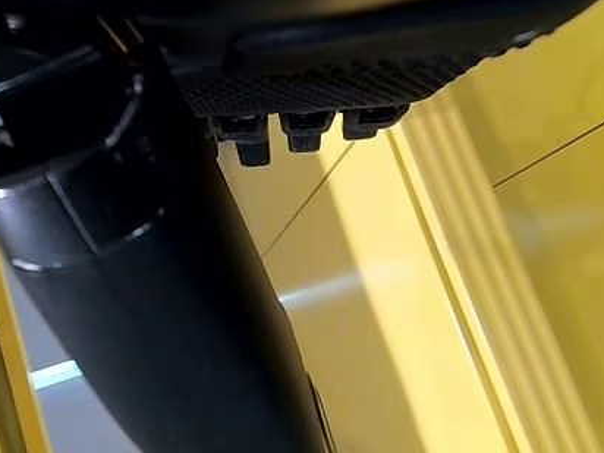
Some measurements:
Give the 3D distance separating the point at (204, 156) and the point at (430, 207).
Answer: 27.6 centimetres
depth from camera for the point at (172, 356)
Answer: 6.6 centimetres
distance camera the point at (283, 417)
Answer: 7.9 centimetres
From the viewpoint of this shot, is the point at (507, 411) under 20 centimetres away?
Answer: No
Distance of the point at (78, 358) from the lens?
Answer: 6.8 centimetres
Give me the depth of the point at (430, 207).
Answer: 32.1 centimetres
